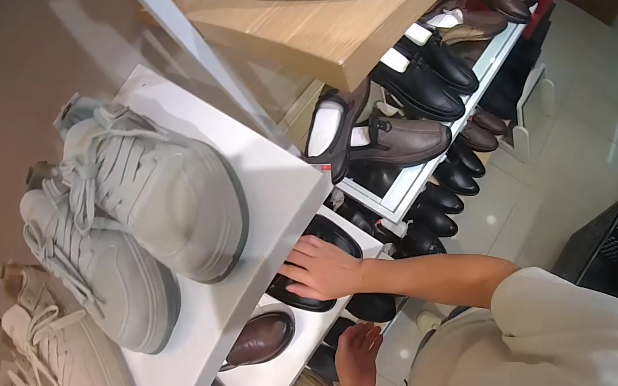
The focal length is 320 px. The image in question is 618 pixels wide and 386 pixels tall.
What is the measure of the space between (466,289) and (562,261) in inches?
43.59

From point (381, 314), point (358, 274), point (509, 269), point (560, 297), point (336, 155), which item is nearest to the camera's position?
point (560, 297)

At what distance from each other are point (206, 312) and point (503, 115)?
127.5 cm

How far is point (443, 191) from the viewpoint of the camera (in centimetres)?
106.6

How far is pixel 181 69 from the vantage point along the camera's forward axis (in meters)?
0.474

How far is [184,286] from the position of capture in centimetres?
26.7

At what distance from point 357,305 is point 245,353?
449 millimetres

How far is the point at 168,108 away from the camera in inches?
13.44

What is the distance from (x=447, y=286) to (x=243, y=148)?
0.988ft

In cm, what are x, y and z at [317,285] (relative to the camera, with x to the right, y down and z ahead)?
(1.0, 14.1, 47.2)

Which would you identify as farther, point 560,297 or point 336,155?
point 336,155

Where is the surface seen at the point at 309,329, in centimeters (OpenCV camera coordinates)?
(-0.7, 27.8, 60.6)

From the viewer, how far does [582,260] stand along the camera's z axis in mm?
790

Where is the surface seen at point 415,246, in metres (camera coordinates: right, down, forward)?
(0.364, 0.186, 1.034)

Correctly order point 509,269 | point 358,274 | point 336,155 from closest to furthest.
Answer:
point 509,269, point 358,274, point 336,155

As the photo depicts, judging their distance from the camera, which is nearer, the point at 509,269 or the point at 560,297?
the point at 560,297

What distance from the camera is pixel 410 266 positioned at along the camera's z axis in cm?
44.1

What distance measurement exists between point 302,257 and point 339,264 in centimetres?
5.8

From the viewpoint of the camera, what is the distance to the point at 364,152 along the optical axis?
610 mm

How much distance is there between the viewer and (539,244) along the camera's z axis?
115.3 centimetres

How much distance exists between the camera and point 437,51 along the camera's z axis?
23.53 inches

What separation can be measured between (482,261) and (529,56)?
3.716 ft

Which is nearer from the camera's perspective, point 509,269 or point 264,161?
point 264,161
